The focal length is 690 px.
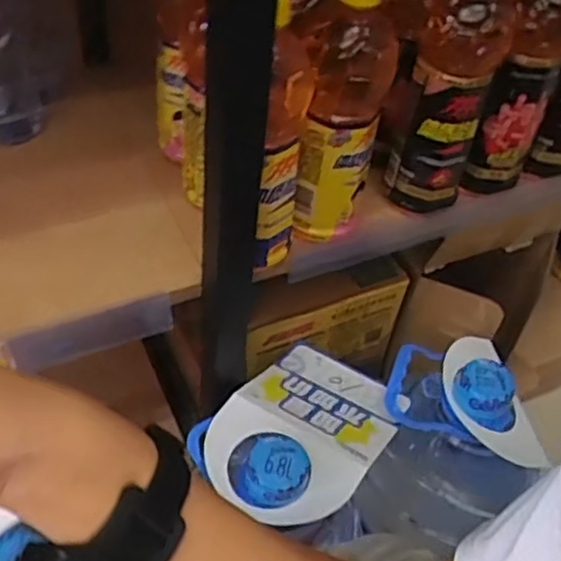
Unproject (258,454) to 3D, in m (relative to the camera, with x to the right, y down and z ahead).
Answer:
(-0.017, 0.136, 0.542)

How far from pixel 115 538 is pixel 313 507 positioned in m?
0.291

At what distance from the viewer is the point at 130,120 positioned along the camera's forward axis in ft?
2.315

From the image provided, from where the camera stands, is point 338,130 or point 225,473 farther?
point 225,473

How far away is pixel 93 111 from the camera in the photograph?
2.293ft

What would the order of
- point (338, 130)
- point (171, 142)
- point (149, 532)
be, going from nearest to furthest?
point (149, 532), point (338, 130), point (171, 142)

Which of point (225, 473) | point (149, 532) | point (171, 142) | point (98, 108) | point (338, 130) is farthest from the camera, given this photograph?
point (98, 108)

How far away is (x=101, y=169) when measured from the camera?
0.647 meters

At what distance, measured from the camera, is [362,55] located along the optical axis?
0.481m

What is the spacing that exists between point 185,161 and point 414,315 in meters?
0.331

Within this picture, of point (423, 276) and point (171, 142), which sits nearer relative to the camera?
point (171, 142)

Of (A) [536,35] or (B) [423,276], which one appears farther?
(B) [423,276]

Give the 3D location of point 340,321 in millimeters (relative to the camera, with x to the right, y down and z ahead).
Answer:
(62, 43, 724)

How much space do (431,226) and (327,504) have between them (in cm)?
26.5

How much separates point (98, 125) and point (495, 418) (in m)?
0.473

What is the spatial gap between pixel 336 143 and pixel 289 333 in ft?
0.785

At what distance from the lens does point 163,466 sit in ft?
0.990

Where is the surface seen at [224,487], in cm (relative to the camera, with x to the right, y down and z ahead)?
(-4.6, 16.7, 55.7)

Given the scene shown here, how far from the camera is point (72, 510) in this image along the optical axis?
0.894ft

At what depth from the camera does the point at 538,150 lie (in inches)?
25.59

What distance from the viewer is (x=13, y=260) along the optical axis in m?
0.537

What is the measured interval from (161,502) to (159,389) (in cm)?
55.4

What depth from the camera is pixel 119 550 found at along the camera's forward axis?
0.282 meters
